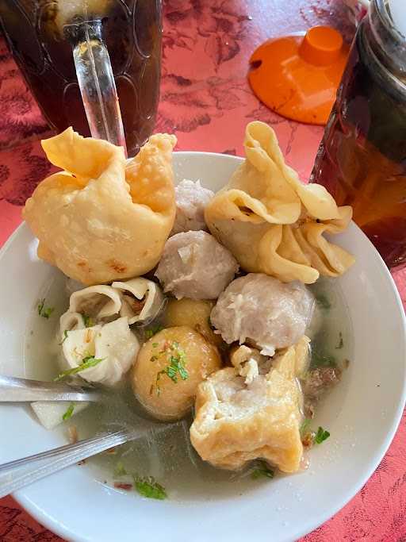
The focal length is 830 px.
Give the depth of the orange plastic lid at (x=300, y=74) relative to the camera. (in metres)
roughly 0.570 metres
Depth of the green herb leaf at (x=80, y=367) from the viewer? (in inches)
roughly 16.1 inches
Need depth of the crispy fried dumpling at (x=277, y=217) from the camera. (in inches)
roughly 16.2 inches
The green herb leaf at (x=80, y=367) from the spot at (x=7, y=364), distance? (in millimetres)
roughly 41 millimetres
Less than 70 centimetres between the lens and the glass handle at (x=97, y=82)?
yes
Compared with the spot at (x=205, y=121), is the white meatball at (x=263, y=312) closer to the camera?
yes
